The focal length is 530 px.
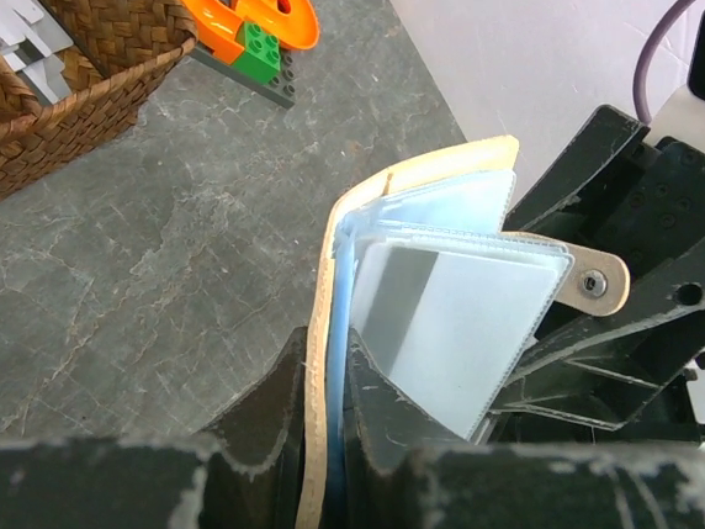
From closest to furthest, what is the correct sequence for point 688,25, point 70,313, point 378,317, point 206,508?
point 206,508 < point 378,317 < point 70,313 < point 688,25

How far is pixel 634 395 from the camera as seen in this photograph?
207 millimetres

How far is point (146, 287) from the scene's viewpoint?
0.282 m

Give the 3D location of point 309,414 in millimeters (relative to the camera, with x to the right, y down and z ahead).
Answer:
(-7, 25, 87)

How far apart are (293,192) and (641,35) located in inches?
18.01

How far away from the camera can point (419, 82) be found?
0.649m

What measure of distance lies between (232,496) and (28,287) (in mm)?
240

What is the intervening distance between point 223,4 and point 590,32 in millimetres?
446

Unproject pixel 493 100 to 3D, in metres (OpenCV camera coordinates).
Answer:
(0.181, -0.211, 0.693)

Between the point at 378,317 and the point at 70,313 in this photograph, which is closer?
the point at 378,317

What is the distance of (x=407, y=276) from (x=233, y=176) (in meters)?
0.251

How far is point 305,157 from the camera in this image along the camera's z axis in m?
0.427

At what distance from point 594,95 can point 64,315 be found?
2.028ft

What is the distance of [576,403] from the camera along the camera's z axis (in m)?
0.203

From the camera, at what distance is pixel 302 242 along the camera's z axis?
15.28 inches

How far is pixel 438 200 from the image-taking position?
0.486 feet

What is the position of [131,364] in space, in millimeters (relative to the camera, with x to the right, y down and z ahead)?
(-110, 50, 261)

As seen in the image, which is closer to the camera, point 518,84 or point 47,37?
point 47,37

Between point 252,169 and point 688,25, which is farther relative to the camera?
point 688,25

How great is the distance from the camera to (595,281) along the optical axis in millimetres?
182

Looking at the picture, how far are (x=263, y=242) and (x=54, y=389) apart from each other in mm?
163

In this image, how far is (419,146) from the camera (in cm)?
58.4

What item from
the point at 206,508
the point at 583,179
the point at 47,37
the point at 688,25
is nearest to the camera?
the point at 206,508
